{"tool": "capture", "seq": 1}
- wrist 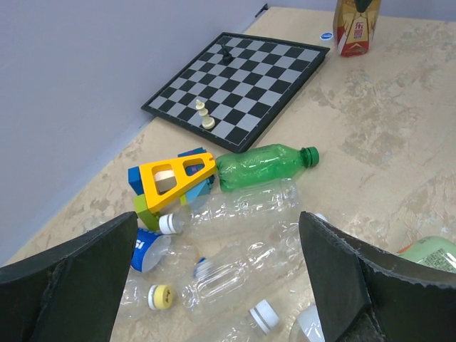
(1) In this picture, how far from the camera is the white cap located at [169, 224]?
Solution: I'd estimate 41.6 cm.
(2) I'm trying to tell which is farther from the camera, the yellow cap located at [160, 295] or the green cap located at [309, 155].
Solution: The green cap, by depth.
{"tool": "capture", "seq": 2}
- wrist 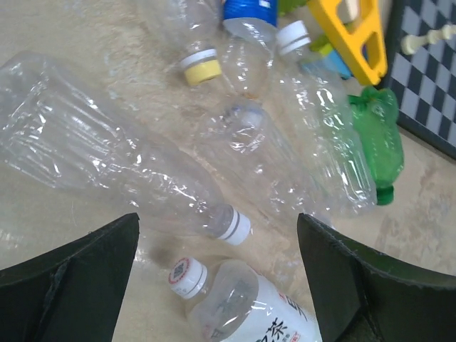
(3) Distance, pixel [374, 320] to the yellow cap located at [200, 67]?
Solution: Estimated: 20.0 cm.
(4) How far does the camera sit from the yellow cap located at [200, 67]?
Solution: 21.8 cm.
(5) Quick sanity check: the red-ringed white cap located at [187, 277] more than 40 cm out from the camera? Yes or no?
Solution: No.
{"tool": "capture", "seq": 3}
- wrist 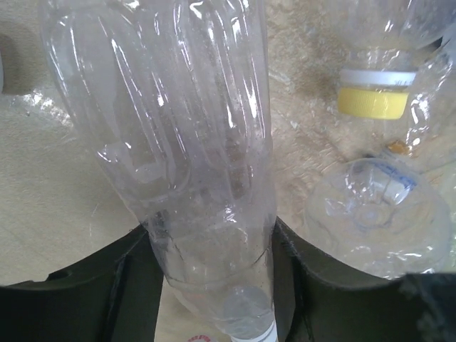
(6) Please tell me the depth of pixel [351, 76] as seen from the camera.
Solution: Approximately 12.3 cm.
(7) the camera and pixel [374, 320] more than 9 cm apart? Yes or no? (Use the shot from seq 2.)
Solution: No.
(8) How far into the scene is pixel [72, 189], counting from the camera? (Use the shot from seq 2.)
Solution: I'd say 21.9 cm.
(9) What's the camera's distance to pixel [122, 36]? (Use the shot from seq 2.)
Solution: Close to 22.9 cm.
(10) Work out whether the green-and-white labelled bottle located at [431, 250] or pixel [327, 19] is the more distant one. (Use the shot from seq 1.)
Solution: Looks like pixel [327, 19].
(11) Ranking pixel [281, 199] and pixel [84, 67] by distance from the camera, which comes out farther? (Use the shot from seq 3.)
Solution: Pixel [281, 199] is deeper.
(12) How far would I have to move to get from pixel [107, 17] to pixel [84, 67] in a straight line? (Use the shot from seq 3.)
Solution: Around 2.4 cm.
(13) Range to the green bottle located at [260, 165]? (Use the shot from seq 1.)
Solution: 41.8 cm or so.
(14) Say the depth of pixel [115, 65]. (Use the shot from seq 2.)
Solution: 22.8 cm from the camera.
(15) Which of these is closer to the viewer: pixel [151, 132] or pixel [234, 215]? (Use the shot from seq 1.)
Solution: Going with pixel [234, 215].
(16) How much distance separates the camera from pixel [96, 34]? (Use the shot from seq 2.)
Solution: Its depth is about 22.0 cm.
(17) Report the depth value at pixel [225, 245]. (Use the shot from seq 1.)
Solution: About 41.9 cm.
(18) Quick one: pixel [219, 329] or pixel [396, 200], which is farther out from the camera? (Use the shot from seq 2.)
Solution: My answer is pixel [396, 200].
